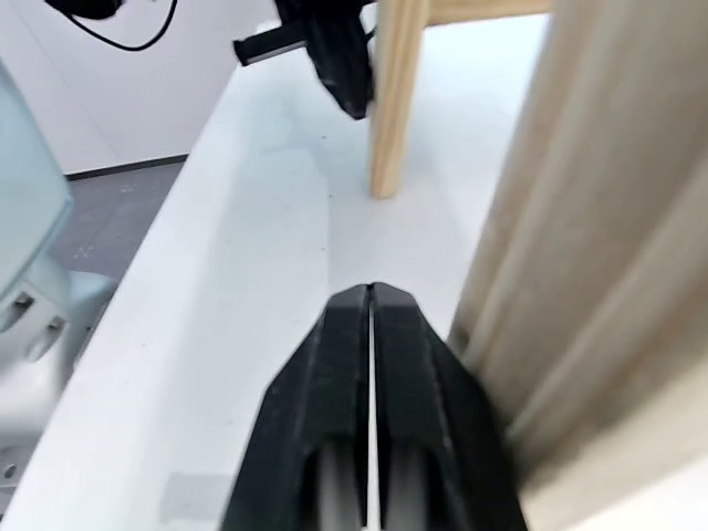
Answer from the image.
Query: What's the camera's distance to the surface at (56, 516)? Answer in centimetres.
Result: 13.1 cm or so.
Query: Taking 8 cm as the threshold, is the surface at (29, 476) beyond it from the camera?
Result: Yes.
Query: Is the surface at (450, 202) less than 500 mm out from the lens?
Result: Yes.
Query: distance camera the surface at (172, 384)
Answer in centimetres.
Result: 16.4 cm or so.
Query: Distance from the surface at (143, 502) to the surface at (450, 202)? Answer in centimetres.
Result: My estimate is 22.2 cm.
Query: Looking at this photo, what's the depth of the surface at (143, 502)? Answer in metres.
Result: The depth is 0.131 m.
